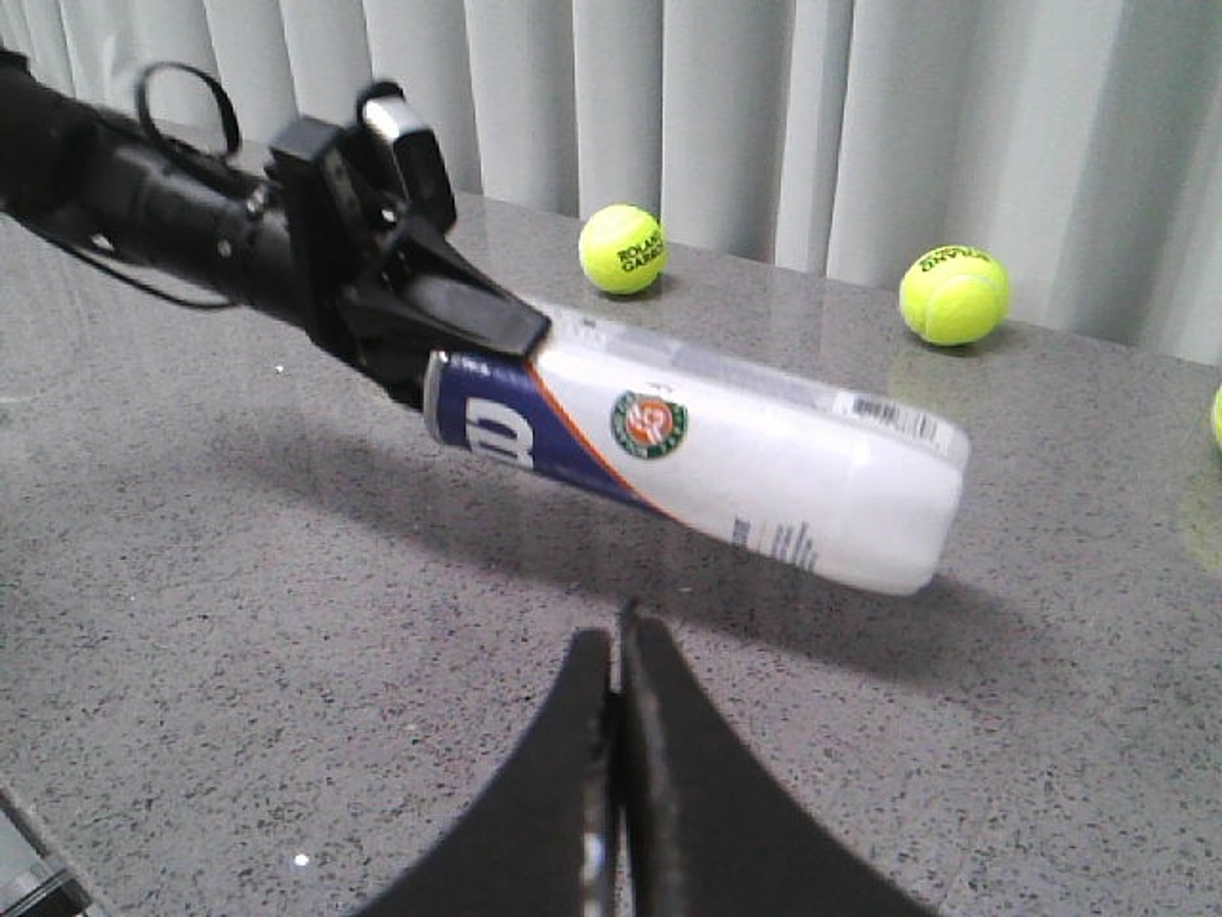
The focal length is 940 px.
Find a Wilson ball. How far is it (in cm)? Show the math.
Position in the image: (621, 247)
Opposite edges: (622, 205), (622, 293)
Size in the image = 293 - 205 = 88 px
Real size ≈ 6.6 cm
Depth = focal length × real size / size in the image = 940 × 6.6 / 88 = 70.5 cm
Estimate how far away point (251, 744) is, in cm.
36.8
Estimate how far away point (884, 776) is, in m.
0.347
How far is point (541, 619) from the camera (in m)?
0.422
